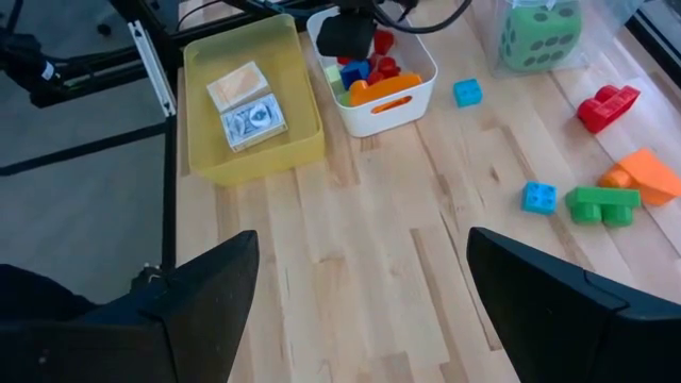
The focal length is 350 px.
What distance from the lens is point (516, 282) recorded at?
0.082 metres

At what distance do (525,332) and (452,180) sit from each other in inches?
15.65

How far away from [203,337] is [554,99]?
0.556m

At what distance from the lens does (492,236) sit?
0.096 m

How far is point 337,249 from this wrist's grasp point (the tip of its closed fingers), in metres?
0.342

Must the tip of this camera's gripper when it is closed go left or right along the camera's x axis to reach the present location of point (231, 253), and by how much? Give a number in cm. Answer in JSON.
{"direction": "left", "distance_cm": 3.7}

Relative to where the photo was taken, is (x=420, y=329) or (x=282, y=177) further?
(x=282, y=177)

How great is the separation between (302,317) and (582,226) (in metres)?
0.352

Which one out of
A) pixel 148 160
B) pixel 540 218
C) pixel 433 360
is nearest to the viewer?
pixel 433 360

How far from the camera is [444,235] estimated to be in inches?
16.97

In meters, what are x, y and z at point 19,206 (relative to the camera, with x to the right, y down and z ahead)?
(-1.543, 0.089, 1.657)

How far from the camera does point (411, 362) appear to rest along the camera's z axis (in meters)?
0.378

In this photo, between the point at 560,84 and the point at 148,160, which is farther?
the point at 148,160

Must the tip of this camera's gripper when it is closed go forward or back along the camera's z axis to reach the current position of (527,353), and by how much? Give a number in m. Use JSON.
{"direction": "back", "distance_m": 0.029}

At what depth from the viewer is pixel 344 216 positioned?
464 mm

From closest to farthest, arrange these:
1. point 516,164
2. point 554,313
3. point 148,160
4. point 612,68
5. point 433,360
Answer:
point 554,313 → point 433,360 → point 516,164 → point 612,68 → point 148,160

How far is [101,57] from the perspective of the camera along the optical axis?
66.7 cm

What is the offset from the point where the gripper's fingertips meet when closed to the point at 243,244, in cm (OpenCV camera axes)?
(-3.6, -0.4, -1.6)

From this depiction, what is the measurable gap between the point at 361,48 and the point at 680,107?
430 mm

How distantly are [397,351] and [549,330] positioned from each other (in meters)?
0.348

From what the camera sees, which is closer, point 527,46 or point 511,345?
point 511,345

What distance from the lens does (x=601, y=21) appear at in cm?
42.9

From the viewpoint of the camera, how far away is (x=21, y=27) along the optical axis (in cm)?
234.8

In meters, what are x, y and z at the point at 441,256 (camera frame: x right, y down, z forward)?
(0.124, 0.083, 0.421)

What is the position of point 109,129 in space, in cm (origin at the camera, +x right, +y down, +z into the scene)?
(-118.9, -30.7, 177.7)

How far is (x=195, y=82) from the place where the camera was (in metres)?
0.560

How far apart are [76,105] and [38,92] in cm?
158.3
